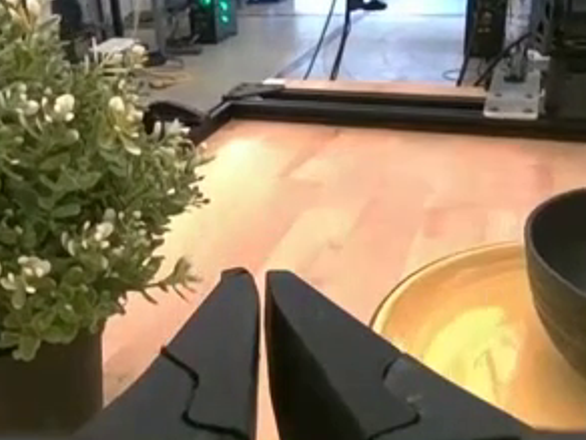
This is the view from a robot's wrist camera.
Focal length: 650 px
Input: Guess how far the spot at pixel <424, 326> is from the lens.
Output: It's roughly 37.6 centimeters from the lens.
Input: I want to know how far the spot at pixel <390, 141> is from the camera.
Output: About 67.1 centimeters from the camera.
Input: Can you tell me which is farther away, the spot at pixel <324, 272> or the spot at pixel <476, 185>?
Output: The spot at pixel <476, 185> is further away.
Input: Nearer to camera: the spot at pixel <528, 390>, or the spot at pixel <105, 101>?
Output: Pretty sure it's the spot at pixel <105, 101>.
